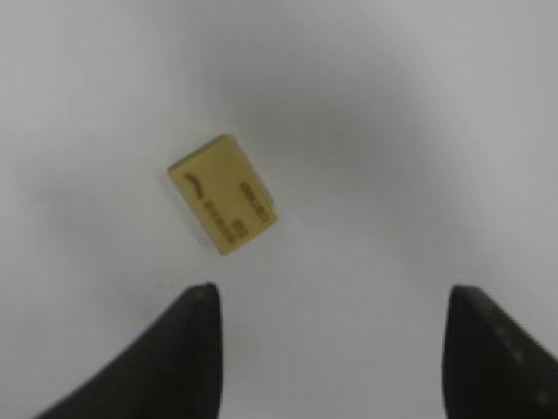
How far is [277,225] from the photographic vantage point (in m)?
0.21

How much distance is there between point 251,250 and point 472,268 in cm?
8.0

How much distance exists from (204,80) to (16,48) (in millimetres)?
52

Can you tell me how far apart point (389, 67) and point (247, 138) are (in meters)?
0.05

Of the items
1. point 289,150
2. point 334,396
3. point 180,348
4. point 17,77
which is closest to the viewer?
point 180,348

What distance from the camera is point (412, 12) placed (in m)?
0.20

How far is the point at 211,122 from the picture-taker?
196mm

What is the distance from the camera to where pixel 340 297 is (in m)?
0.22

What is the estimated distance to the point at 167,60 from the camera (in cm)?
19.0

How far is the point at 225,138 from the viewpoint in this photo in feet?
0.64

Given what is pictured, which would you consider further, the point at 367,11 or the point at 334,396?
the point at 334,396

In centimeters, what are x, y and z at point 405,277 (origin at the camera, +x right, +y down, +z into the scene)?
(4.4, 2.4, 22.2)

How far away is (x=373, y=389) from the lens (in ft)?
0.75

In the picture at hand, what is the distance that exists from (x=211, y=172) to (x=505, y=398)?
120 mm

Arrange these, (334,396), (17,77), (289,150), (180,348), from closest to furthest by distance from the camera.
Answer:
1. (180,348)
2. (17,77)
3. (289,150)
4. (334,396)

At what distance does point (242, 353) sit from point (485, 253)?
9.2cm

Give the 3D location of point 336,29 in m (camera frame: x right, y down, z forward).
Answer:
(0.018, -0.057, 0.198)

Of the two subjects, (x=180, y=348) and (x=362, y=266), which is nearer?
(x=180, y=348)

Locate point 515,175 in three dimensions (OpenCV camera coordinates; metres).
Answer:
(0.084, -0.012, 0.222)

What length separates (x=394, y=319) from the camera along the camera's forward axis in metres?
0.22

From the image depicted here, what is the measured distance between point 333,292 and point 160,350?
12.8cm

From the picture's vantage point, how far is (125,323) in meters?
0.20

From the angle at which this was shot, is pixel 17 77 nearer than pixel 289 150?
Yes
